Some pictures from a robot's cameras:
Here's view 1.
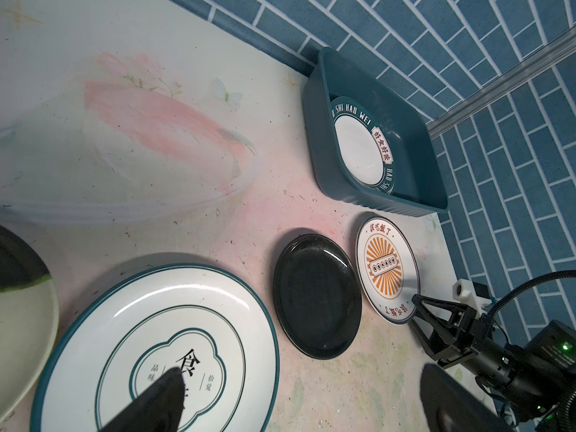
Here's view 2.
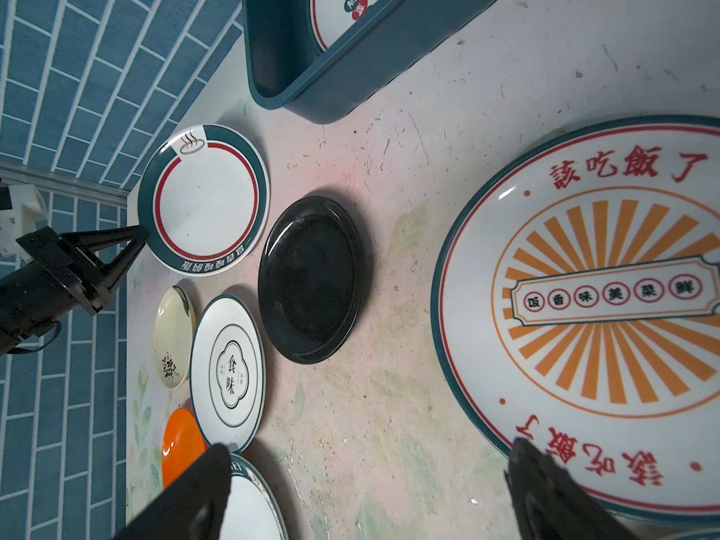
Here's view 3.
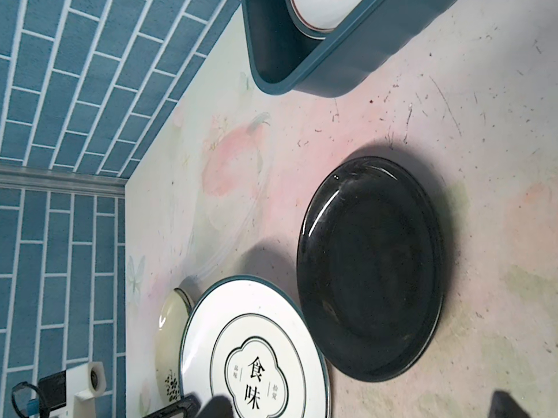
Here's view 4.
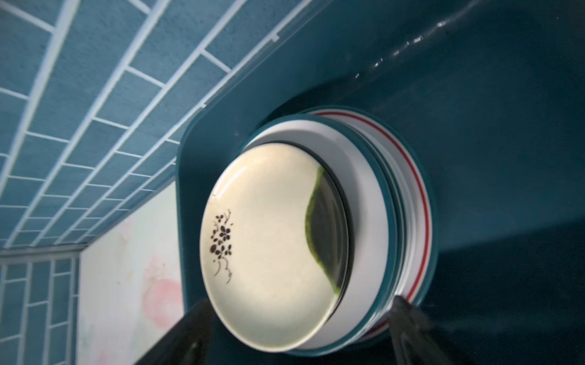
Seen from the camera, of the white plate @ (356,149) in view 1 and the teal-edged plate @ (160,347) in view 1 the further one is the white plate.
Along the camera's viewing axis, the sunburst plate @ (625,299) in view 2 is 15.9 centimetres out.
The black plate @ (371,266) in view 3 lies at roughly 29.1 centimetres from the camera.
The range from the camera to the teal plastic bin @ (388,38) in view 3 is 26.1 centimetres.
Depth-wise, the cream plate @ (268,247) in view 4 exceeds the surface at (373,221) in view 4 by 4.6 centimetres.
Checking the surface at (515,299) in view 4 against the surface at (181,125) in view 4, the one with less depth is the surface at (515,299) in view 4.
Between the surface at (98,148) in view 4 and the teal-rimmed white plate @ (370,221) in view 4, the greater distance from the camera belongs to the surface at (98,148) in view 4.
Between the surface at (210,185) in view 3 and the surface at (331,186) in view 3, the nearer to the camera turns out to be the surface at (331,186) in view 3.
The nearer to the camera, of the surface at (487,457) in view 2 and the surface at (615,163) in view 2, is the surface at (615,163) in view 2.
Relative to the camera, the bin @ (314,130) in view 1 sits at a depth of 39.8 centimetres.
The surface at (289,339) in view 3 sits 36.9 centimetres from the camera.
